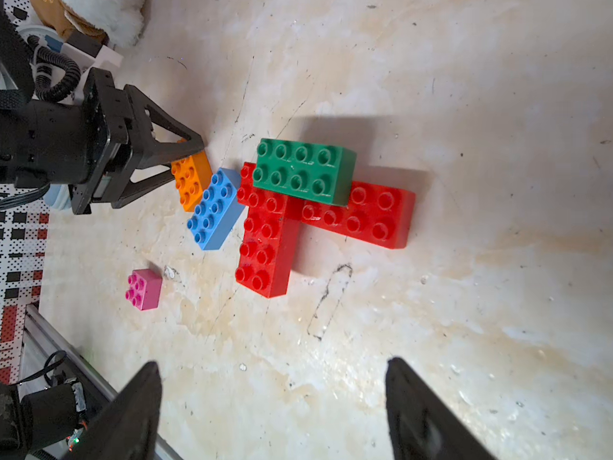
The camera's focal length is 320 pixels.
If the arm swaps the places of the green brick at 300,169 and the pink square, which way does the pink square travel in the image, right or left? right
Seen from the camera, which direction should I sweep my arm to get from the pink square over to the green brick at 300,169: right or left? right
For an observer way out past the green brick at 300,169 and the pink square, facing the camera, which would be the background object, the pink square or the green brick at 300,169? the green brick
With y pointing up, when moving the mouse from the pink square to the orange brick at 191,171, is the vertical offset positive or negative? positive
